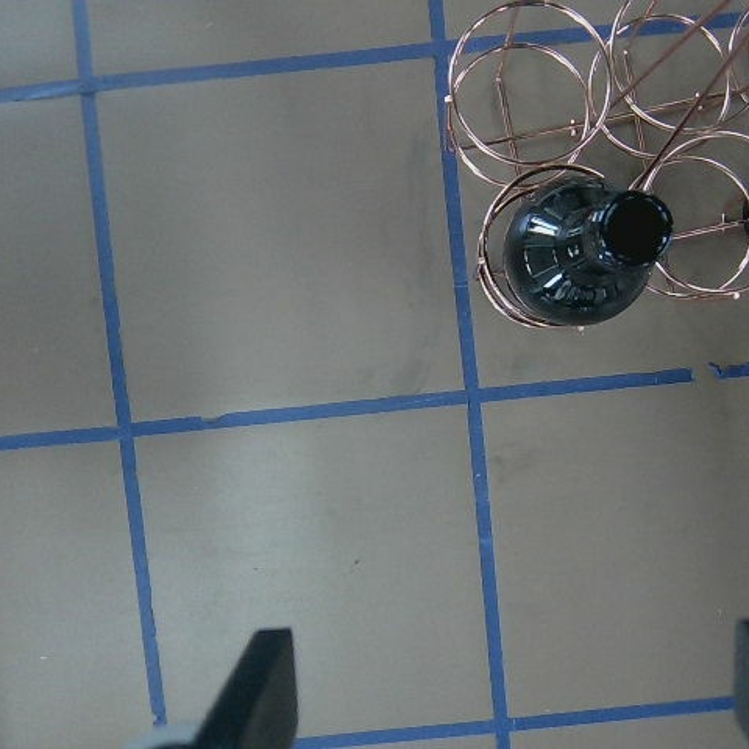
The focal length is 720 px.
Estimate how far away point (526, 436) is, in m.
0.509
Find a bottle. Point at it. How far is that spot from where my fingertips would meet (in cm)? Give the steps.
Where the fingertips would meet: pixel (510, 641), depth ≈ 16.0 cm
Bottle: pixel (585, 242), depth ≈ 27.0 cm
Ahead = object depth − fingertip depth = 27.0 − 16.0 = 11.0 cm
Right of the fingertips ≈ 3.6 cm
Down from the fingertips ≈ -10.8 cm
Total distance = √(ahead² + right² + down²) = √(11.0² + 3.6² + (-10.8)²) = 15.8 cm
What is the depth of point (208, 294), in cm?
50.2
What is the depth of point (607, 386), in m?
0.507
